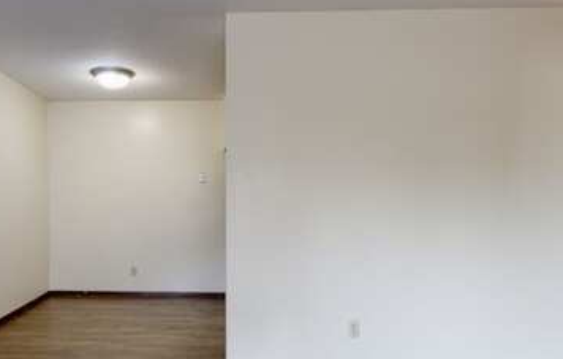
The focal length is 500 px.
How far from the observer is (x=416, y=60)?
3568 mm

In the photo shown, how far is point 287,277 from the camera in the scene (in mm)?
3429

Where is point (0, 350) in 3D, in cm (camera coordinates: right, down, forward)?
(-225, 137, 368)

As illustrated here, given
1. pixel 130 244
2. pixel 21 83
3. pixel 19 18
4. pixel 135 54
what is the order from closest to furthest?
pixel 19 18 < pixel 135 54 < pixel 21 83 < pixel 130 244

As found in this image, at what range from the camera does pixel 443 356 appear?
11.6ft

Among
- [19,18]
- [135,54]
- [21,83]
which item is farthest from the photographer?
[21,83]

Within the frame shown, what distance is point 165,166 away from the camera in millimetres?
6136

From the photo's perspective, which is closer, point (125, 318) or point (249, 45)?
point (249, 45)

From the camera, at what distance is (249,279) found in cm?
339

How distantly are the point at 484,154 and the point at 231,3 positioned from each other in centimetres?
192

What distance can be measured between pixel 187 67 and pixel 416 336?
297 centimetres

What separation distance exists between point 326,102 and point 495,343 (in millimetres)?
1953

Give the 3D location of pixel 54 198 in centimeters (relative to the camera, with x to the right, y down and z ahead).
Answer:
(-284, 23, 594)

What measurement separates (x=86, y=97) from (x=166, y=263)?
225cm

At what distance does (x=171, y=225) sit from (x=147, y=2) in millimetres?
3476

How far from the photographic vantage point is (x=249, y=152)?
341 centimetres

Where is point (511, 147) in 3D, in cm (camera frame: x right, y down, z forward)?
(146, -19, 362)

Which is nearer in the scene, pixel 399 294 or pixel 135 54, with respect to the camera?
pixel 399 294

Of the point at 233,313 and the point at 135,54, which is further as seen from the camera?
the point at 135,54

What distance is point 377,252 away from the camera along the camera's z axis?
11.5ft

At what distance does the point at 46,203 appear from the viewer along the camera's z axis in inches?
230

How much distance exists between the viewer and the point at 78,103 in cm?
601

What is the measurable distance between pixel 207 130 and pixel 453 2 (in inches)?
134
